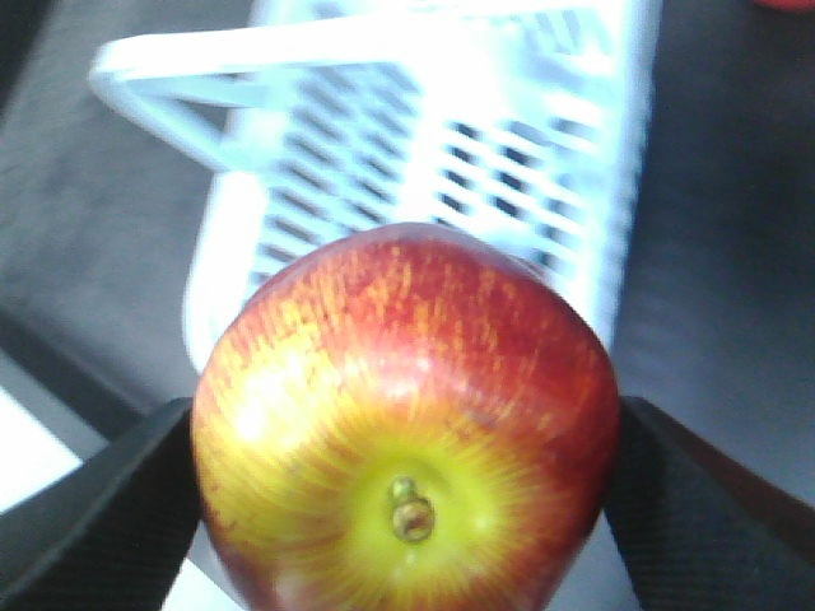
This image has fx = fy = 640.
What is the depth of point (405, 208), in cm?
42.5
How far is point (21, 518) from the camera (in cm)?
7.9
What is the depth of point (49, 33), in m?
0.748
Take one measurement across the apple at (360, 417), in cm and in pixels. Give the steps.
Actual size: about 6.9 cm
Endpoints: (192, 417), (618, 417)
Apparent size = 618 - 192 = 426 px
